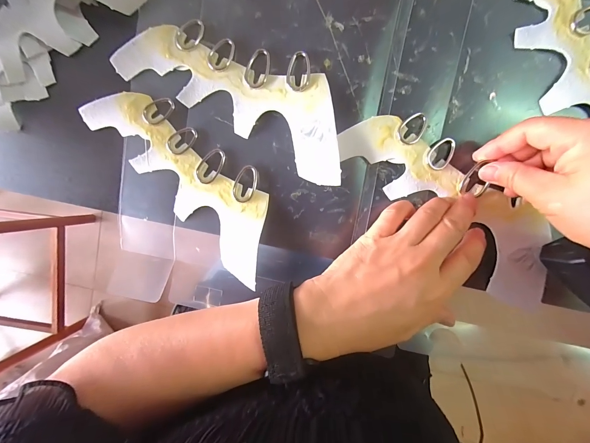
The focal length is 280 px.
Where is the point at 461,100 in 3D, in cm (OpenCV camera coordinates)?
(13.7, -9.9, 22.6)

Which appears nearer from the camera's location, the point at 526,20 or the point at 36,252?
the point at 526,20

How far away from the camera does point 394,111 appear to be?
0.231m

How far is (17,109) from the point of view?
25.8cm

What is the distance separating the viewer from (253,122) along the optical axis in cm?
24.1

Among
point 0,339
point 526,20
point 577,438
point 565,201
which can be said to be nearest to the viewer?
point 565,201

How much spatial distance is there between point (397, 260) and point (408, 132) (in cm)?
11.4

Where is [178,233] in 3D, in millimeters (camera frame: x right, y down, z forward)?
(-111, 11, 261)

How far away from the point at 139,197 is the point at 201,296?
0.366ft

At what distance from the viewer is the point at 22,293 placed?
1124 millimetres

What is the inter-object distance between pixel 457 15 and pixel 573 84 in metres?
0.104

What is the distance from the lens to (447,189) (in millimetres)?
232

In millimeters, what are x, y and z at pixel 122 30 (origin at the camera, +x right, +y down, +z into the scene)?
(-156, -172, 250)

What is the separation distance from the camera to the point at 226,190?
0.811ft

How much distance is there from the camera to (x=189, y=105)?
246 millimetres

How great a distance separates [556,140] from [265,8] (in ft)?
0.777

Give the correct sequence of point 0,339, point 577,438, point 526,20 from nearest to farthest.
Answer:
point 526,20, point 577,438, point 0,339

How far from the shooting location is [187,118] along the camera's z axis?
0.817 feet

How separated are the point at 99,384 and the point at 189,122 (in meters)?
0.209

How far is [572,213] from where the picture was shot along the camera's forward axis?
6.52 inches

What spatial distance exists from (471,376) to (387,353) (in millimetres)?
1099

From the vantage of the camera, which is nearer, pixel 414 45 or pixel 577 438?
pixel 414 45
